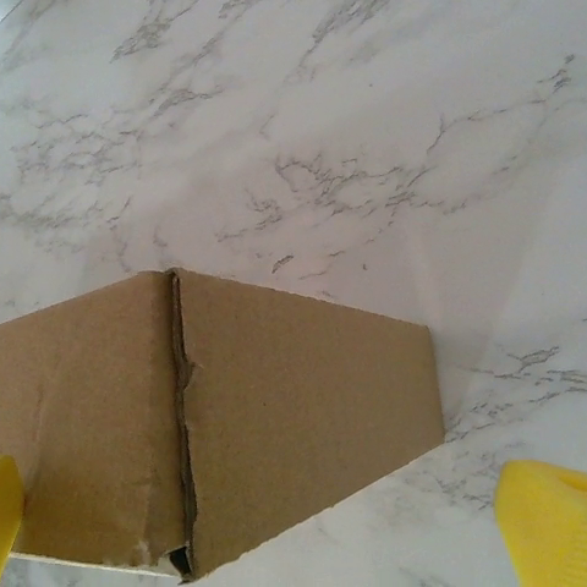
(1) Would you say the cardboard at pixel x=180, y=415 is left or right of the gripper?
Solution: left
